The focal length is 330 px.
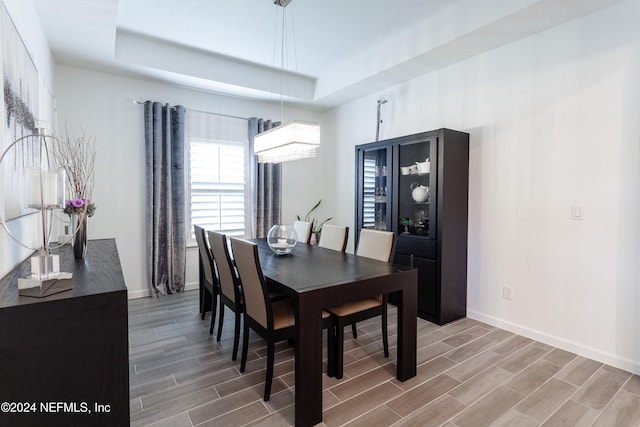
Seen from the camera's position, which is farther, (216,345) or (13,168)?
(216,345)

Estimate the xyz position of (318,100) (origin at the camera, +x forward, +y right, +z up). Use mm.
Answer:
(4754, -22, 1623)

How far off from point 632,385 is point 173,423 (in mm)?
2879

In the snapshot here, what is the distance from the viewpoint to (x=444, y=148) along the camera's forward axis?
314cm

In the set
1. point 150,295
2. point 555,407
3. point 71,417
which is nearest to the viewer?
point 71,417

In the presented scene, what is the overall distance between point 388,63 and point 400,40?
0.80ft

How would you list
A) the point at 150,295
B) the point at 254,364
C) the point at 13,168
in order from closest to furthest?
the point at 13,168
the point at 254,364
the point at 150,295

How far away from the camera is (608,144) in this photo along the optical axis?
2.45 metres

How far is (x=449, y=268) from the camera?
3240 mm

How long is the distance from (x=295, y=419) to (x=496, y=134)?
2929 millimetres

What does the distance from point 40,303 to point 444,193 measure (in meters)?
2.99

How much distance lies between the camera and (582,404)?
1975mm

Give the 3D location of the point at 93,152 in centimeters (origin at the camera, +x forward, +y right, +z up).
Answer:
(372, -255, 69)

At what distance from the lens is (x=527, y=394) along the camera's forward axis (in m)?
2.08

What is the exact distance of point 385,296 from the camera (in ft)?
8.26

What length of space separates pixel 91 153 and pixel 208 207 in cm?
143

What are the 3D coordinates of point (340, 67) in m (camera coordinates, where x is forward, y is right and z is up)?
(4.24, 0.26, 1.87)

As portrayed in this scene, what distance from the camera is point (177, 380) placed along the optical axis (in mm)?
2229

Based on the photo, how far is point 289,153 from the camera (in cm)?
299

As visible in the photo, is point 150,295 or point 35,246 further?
point 150,295

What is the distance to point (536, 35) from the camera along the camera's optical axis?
2.84 metres

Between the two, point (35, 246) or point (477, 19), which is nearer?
point (35, 246)

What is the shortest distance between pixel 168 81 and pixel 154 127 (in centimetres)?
59
